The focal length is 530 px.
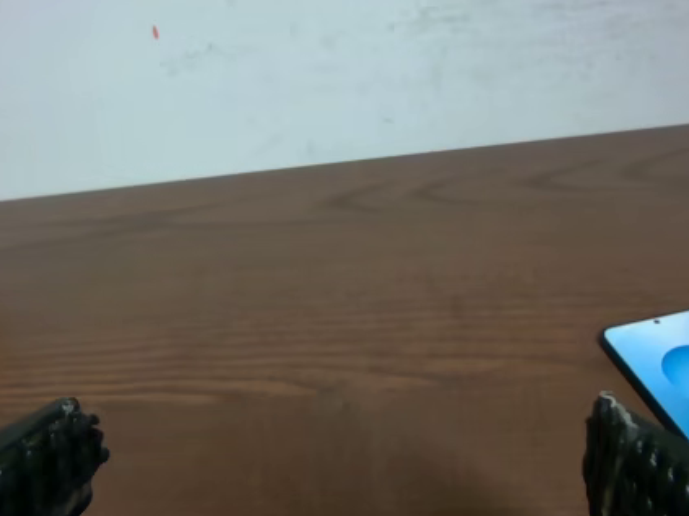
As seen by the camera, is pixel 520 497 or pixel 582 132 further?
pixel 582 132

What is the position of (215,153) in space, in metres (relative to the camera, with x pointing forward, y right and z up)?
(0.607, -0.148, 0.120)

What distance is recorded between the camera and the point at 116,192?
622mm

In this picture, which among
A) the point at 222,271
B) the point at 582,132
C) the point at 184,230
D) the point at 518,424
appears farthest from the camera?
the point at 582,132

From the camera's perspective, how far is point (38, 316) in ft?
1.40

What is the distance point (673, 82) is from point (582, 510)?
1.663 ft

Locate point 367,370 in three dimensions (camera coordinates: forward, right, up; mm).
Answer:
(333, 14, -70)

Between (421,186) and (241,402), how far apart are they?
0.989 feet

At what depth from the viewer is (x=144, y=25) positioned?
0.53 meters

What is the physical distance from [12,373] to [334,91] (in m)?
0.40

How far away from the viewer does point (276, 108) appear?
57.7cm

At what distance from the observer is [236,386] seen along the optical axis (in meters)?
0.34

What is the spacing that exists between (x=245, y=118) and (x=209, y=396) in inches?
13.81

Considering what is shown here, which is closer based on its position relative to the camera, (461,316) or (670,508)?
(670,508)

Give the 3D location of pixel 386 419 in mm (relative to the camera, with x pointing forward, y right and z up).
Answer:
(299, 24, -91)

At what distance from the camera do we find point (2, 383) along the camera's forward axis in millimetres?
364

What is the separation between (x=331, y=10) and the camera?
52.4 cm

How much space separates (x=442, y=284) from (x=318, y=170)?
0.26 metres

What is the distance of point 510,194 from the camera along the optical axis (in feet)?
1.64

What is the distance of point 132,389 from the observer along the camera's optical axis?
1.127 feet

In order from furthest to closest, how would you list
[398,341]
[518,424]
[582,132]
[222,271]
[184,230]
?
1. [582,132]
2. [184,230]
3. [222,271]
4. [398,341]
5. [518,424]

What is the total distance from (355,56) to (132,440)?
41.9 cm

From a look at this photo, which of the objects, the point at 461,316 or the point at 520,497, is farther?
the point at 461,316
